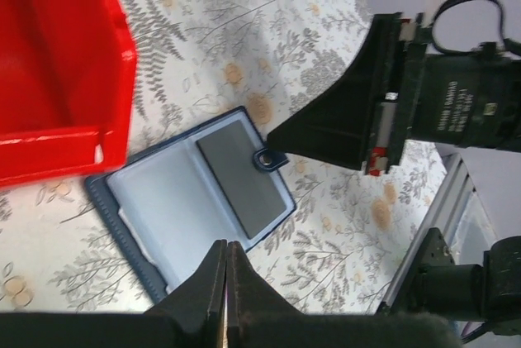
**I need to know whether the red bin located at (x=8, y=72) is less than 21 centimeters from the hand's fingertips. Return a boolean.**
True

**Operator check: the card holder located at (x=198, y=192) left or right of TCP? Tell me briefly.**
Left, that's it.

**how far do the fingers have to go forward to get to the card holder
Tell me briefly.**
Looks like 8.6 centimeters.

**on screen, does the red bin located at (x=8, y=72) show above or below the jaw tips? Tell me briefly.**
The red bin located at (x=8, y=72) appears above the jaw tips in the photo.

